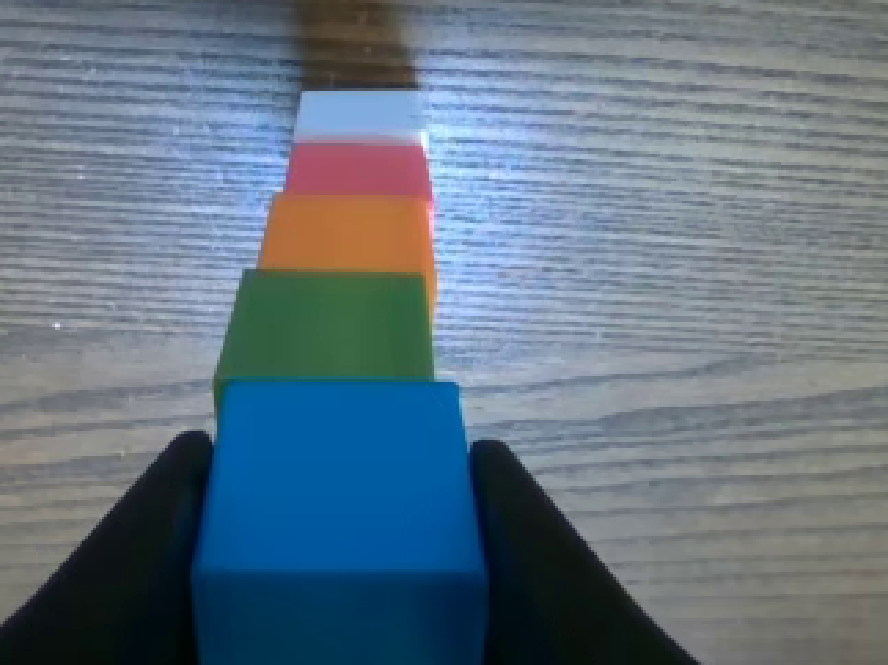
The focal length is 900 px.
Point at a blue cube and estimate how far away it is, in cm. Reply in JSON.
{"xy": [336, 556], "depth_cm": 7.9}
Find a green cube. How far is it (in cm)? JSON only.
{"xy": [325, 325], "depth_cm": 11.3}
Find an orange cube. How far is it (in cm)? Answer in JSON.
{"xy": [331, 232], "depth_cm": 13.5}
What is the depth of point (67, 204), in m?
0.209
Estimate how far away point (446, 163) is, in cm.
20.3
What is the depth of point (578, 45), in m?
0.191
